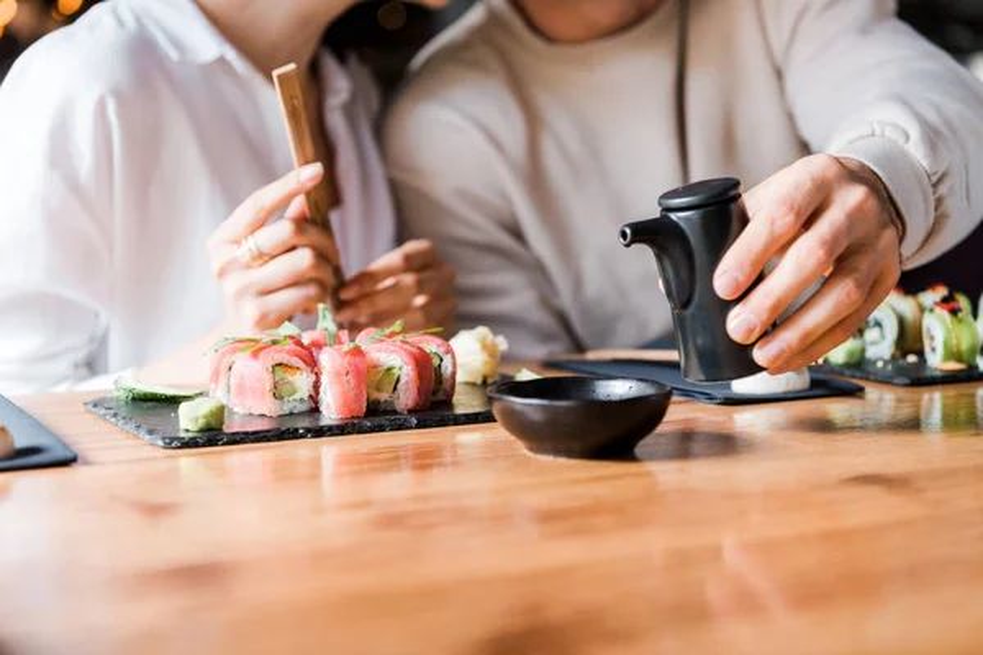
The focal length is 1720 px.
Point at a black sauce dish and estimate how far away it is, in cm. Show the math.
Location: (580, 415)
Edge pixels: (492, 411), (664, 415)
Size in the image = sqrt((664 - 492)**2 + (415 - 411)**2) = 172 px
Physical size ~ 8.2 cm
Depth = focal length * physical size / size in the image = 1720 * 8.2 / 172 = 82.0 cm
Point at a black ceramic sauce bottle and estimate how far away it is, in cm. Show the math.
Location: (693, 272)
Edge pixels: (687, 185), (713, 380)
Size in the image = sqrt((713 - 687)**2 + (380 - 185)**2) = 197 px
Physical size ~ 9.9 cm
Depth = focal length * physical size / size in the image = 1720 * 9.9 / 197 = 86.4 cm
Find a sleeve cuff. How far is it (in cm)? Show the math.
Location: (898, 185)
Edge pixels: (870, 138), (928, 238)
Size in the image = sqrt((928 - 870)**2 + (238 - 138)**2) = 116 px
Physical size ~ 6.6 cm
Depth = focal length * physical size / size in the image = 1720 * 6.6 / 116 = 97.9 cm
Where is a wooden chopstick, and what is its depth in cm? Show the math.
Location: (308, 151)
Edge pixels: (284, 66), (336, 303)
Size in the image = sqrt((336 - 284)**2 + (303 - 66)**2) = 243 px
Physical size ~ 15.6 cm
Depth = focal length * physical size / size in the image = 1720 * 15.6 / 243 = 110.4 cm
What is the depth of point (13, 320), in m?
1.239
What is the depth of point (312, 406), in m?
0.965
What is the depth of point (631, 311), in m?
1.488
